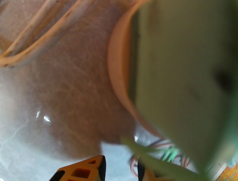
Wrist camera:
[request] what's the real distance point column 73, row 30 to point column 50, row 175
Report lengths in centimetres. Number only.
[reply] 13.0
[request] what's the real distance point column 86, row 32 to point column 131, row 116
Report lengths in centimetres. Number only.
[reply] 6.6
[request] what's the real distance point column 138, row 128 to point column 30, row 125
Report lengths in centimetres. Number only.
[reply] 8.6
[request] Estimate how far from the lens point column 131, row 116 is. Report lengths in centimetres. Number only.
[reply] 9.3
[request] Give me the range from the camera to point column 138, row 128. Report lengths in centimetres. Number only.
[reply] 9.8
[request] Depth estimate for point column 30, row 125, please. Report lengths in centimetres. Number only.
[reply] 7.3
